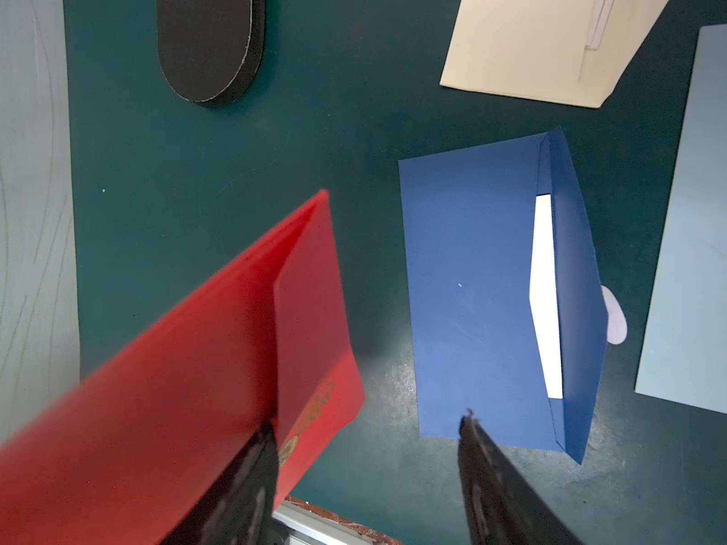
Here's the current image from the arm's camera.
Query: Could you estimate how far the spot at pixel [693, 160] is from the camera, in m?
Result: About 0.189 m.
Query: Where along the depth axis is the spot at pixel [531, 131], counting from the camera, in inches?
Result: About 8.6 in.
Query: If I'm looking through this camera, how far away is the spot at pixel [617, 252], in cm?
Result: About 20.7 cm.
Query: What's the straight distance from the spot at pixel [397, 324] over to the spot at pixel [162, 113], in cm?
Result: About 33.7 cm.
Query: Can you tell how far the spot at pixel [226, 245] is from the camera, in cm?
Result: About 32.2 cm.
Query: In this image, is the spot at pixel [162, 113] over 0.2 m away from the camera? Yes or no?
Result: Yes.
